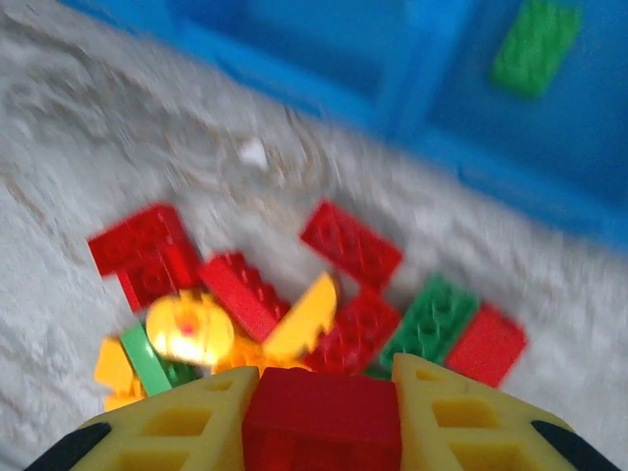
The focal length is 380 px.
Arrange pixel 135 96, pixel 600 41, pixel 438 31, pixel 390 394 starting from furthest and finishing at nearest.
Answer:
pixel 135 96, pixel 600 41, pixel 438 31, pixel 390 394

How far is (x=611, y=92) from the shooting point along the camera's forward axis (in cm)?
23.1

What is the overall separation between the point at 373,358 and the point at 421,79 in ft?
0.543

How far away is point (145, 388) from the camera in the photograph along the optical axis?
258 mm

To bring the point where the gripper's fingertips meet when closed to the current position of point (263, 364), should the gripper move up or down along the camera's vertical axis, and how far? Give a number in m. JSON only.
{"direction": "down", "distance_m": 0.051}

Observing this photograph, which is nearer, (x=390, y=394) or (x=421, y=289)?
(x=390, y=394)

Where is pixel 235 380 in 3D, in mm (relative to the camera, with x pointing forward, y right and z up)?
(80, -17, -30)

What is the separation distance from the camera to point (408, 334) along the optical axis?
0.777ft

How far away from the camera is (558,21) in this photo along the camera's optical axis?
219 millimetres

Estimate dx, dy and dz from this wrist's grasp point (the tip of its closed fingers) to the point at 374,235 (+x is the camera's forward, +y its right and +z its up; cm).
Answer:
(14.6, 3.6, 3.6)

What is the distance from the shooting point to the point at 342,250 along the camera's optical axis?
0.801 feet

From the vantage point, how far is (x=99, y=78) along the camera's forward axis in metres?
0.300

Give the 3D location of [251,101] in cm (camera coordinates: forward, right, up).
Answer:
(27.7, -4.6, 9.7)

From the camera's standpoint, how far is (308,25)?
26.5cm

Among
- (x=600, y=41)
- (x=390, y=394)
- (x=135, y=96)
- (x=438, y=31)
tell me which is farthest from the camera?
(x=135, y=96)

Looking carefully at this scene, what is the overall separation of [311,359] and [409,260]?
0.092 metres

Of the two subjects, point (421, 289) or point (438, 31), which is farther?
point (421, 289)

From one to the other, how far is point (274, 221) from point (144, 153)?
0.116 metres

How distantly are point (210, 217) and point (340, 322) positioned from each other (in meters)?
0.122

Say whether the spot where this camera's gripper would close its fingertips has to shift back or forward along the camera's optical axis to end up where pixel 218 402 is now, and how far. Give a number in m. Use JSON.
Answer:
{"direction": "back", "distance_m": 0.023}

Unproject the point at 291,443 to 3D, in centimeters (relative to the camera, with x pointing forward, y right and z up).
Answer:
(7.0, -0.4, -3.8)

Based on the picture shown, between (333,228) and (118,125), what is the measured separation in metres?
0.191

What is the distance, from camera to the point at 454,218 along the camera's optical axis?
0.251 metres

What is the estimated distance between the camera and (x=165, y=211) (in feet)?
0.891

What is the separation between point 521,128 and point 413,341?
15.0cm

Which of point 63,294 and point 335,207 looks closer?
point 335,207

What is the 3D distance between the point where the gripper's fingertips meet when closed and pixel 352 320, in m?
0.153
